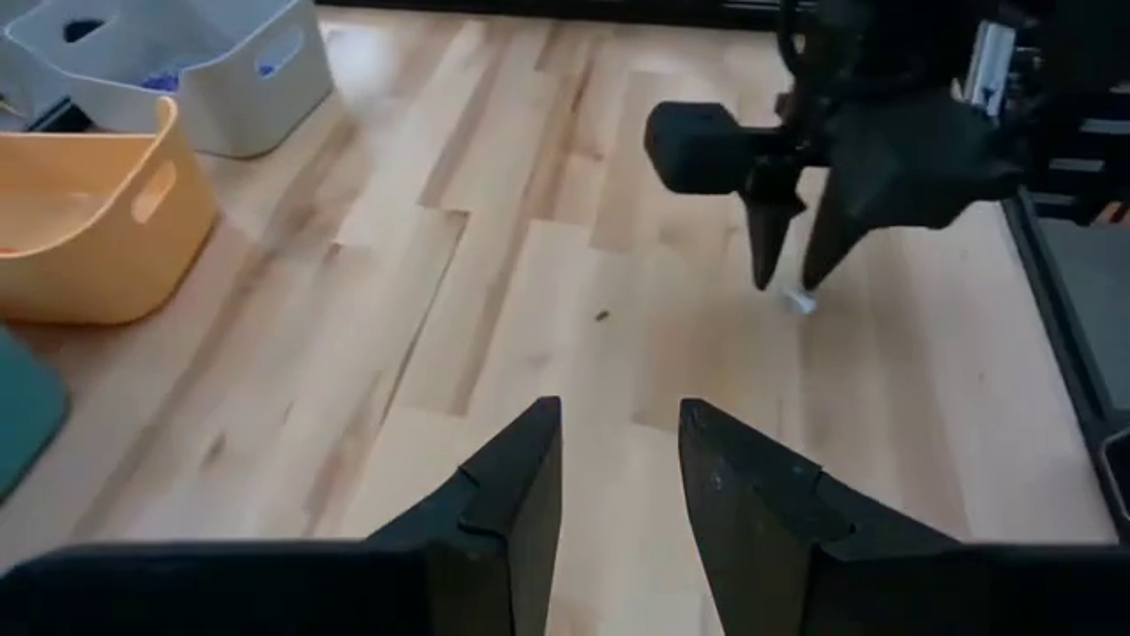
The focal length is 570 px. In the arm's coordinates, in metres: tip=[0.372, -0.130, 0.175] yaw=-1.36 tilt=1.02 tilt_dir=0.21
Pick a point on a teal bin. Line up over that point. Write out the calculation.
Teal bin: pixel (32, 391)
Spot straight below the gripper: (591, 619)
Offset right in the picture ≈ -0.288 m
Offset up in the picture ≈ 0.099 m
Picture right, in the arm's axes = (cos(yaw), sin(yaw)) = (cos(-1.36), sin(-1.36)) = (0.209, -0.978)
Picture up, in the arm's axes = (-sin(yaw), cos(yaw)) = (0.978, 0.209)
Move = offset right × picture right + offset up × picture up = -0.288 × (0.209, -0.978) + 0.099 × (0.978, 0.209) = (0.037, 0.302) m
Target = tip + move = (0.372, -0.130) + (0.037, 0.302) = (0.409, 0.172) m
Distance to move = √(0.037² + 0.302²) = 0.304 m
Lined up already (within 0.02 m)? 0.304 ≥ 0.02, so no
